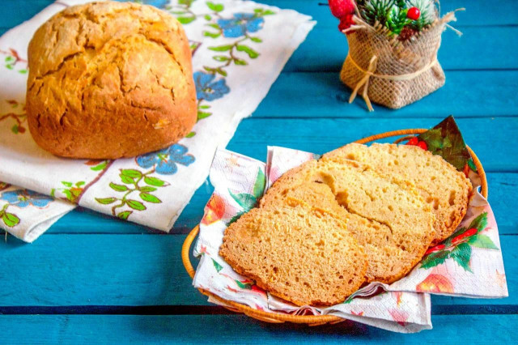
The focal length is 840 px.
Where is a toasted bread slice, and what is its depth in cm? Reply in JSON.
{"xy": [421, 176], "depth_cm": 73.0}
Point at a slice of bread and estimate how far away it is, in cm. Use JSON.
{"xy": [363, 212], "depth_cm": 70.1}
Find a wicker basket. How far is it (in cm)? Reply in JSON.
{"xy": [307, 318], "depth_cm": 63.6}
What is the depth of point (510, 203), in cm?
77.3
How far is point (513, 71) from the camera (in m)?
0.94
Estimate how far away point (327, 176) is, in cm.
73.0
